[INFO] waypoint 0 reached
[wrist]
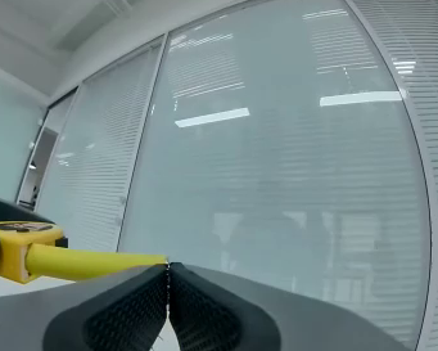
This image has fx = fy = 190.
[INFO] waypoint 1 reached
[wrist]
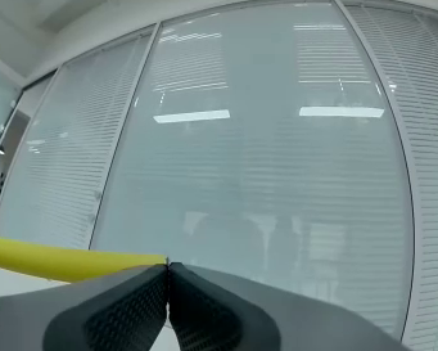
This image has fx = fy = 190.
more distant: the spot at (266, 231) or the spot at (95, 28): The spot at (95, 28).
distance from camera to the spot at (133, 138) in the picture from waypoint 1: 0.76 meters.
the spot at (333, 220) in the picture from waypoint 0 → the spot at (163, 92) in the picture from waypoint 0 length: 0.92 meters.
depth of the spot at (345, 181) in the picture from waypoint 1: 0.55 meters.
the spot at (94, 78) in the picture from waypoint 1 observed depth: 1.02 meters.
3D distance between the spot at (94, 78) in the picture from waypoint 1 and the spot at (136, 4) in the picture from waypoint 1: 0.91 meters.
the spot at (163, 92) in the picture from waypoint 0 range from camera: 0.95 meters.
